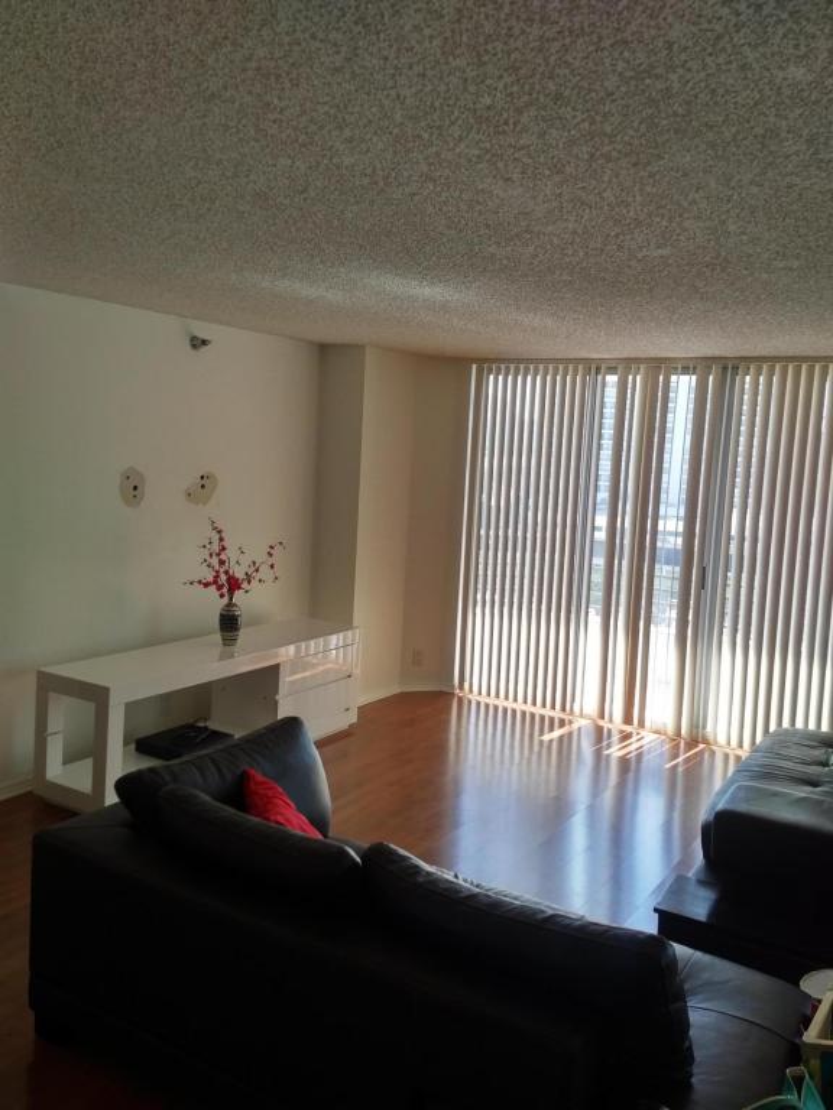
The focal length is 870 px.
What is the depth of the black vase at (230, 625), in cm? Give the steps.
Edge pixels: (230, 599), (230, 646)
Physical size ≈ 27.4 cm
Apparent size = 646 − 599 = 47 px
Distance from the camera = focal length × physical size / apparent size = 870 × 27.4 / 47 = 507.2 cm
